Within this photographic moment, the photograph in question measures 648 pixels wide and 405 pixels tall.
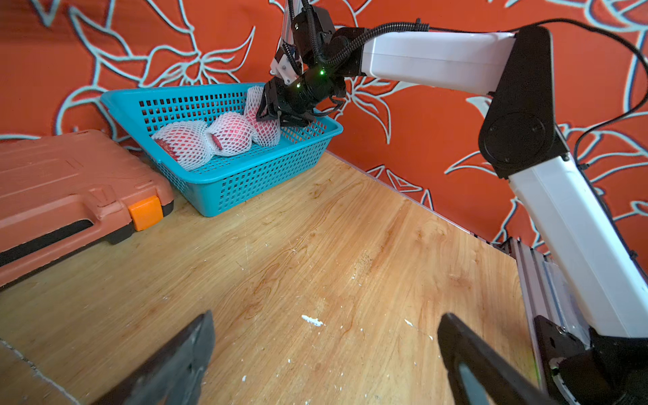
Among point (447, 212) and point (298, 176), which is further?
point (447, 212)

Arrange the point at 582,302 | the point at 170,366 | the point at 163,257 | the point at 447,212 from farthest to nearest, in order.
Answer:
the point at 447,212 > the point at 163,257 > the point at 582,302 > the point at 170,366

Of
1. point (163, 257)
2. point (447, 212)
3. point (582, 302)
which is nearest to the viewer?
point (582, 302)

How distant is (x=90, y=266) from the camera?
26.6 centimetres

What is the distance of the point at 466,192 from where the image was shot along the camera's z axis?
0.576 meters

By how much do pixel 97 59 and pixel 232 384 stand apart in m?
0.459

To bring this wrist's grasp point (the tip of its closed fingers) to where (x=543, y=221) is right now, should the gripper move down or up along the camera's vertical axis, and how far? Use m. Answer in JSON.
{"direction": "up", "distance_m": 0.025}

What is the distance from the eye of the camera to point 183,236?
326 mm

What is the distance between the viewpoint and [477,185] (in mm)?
557

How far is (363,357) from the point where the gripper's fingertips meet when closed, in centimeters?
22.5

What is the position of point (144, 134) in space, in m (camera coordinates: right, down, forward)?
(-0.250, -0.079, 0.309)

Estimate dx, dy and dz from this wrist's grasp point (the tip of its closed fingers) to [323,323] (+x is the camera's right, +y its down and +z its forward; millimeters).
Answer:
(-5, 102, 193)

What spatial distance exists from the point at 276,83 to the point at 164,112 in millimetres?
217

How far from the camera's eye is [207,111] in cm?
48.4

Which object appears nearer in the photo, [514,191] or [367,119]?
[514,191]

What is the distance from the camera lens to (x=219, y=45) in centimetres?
48.9

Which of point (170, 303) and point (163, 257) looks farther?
point (163, 257)

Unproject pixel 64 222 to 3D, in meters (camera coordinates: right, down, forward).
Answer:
(-0.301, 0.029, 0.260)

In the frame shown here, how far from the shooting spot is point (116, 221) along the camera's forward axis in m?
0.272

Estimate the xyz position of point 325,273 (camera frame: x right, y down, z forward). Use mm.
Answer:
(-3, 110, 344)

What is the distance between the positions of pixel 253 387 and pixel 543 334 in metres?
0.437

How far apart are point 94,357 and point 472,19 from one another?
2.348ft

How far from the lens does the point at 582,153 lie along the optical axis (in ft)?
1.442

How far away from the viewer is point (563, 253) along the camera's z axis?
23.5cm

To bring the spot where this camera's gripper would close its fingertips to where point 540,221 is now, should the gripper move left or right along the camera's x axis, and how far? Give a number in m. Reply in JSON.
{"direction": "right", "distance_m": 0.225}

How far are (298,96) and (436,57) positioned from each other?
0.221 m

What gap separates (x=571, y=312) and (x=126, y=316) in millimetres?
697
